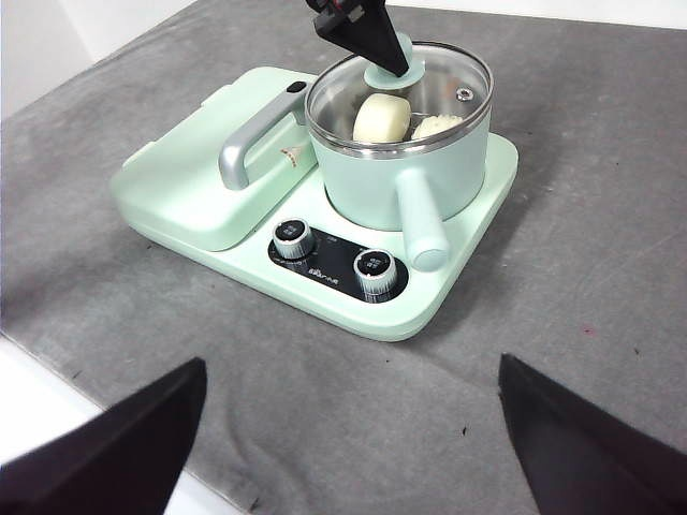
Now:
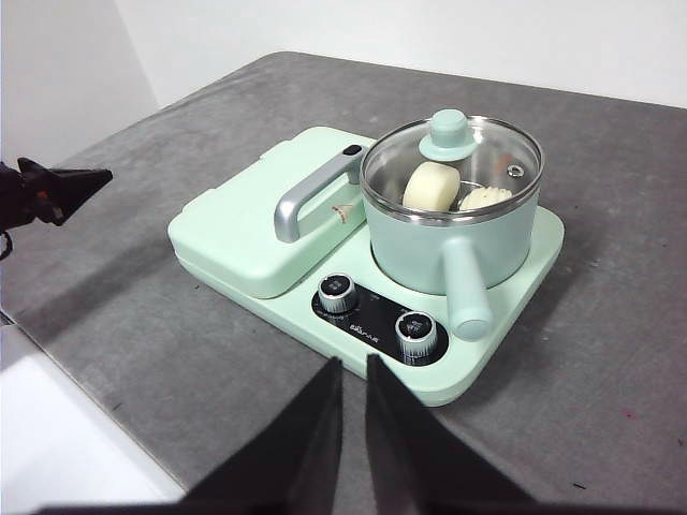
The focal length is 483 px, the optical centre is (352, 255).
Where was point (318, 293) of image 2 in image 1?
[273, 240]
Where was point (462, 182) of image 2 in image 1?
[413, 114]
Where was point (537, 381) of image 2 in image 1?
[498, 307]
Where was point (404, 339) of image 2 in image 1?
[363, 278]
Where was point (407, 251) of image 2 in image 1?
[360, 188]
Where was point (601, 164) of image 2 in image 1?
[554, 88]
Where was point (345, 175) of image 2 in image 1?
[291, 115]
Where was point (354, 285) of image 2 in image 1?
[310, 229]
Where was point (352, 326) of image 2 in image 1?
[311, 270]
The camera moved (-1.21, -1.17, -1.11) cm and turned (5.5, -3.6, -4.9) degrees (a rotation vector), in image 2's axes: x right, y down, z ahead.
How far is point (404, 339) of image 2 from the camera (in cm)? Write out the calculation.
Match in image 1: (363, 278)
Lens distortion: small
With the camera's turn undone = (363, 278) rotated by (-5.5, 3.6, 4.9) degrees = (390, 327)
Shift in x = 390 − 404 = -14 px
Pixels from centre = 390 − 352 = 38 px
Depth = (focal length × move right − pixels from centre × move ahead) ÷ shift = (483 × (-1.21) − 38 × (-1.11)) ÷ (-14) = (-584.43 − (-42.18)) ÷ (-14) = -542.25 ÷ (-14) = 38.7 cm
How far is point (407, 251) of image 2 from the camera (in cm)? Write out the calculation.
Match in image 1: (360, 188)
Lens distortion: small
With the camera's turn undone = (360, 188) rotated by (-5.5, 3.6, 4.9) degrees = (394, 237)
Shift in y = 237 − 251 = -14 px
Pixels from centre = 237 − 255 = -18 px
Depth = (focal length × move down − pixels from centre × move ahead) ÷ shift = (483 × (-1.17) − (-18) × (-1.11)) ÷ (-14) = (-565.11 − 19.98) ÷ (-14) = -585.09 ÷ (-14) = 41.8 cm
